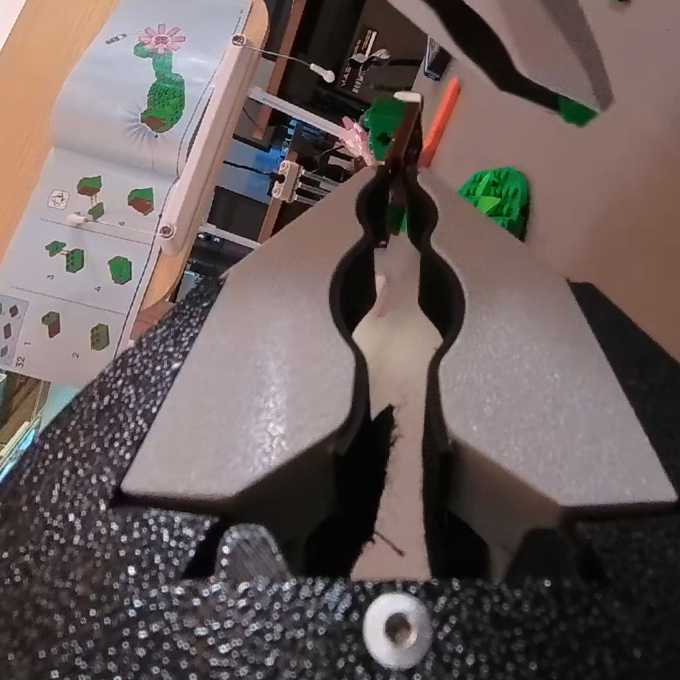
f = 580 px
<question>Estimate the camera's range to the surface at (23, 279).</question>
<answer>51 centimeters</answer>
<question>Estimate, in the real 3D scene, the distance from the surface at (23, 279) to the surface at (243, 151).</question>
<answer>230 centimeters</answer>
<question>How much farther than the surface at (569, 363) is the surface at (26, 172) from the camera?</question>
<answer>44 centimeters</answer>
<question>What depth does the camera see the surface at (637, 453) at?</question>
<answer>7 centimeters</answer>
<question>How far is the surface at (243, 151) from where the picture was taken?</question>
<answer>263 centimeters</answer>
